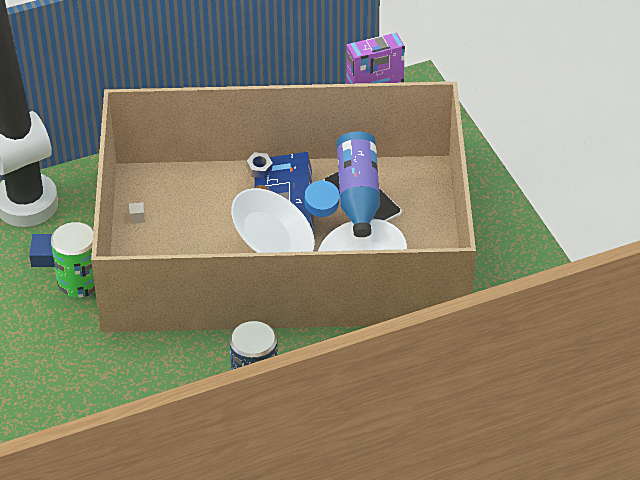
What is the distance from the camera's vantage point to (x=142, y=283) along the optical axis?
309.7 centimetres

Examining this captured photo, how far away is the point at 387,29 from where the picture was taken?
489.7 centimetres

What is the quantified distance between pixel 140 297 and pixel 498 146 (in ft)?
5.464

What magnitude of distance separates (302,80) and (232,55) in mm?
184

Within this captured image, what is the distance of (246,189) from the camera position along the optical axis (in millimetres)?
3401

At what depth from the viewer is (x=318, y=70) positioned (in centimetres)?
391.3

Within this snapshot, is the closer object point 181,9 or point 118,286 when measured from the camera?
point 118,286

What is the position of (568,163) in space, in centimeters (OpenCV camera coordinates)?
(57.7, -17.8, 455.5)

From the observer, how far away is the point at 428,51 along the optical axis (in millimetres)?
4837

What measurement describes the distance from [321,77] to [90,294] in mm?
899

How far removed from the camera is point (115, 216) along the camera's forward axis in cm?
335.8

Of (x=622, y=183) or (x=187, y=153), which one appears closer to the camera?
(x=187, y=153)

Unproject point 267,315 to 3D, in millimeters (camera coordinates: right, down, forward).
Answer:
(-85, 122, 3159)

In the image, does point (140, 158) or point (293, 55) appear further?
point (293, 55)

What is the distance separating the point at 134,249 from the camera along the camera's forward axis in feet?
10.836

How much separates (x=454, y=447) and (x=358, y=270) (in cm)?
43.2

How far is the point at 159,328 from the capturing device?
10.415ft
